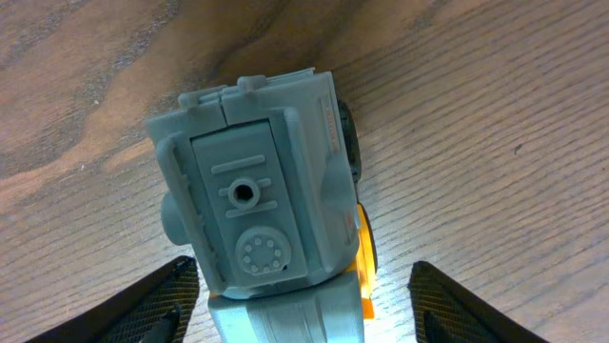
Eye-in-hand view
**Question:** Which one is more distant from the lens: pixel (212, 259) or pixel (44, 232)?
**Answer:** That's pixel (44, 232).

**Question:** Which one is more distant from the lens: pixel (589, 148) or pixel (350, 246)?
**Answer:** That's pixel (589, 148).

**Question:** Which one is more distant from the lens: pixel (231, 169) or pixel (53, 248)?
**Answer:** That's pixel (53, 248).

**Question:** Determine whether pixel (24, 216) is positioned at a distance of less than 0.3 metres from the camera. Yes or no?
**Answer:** yes

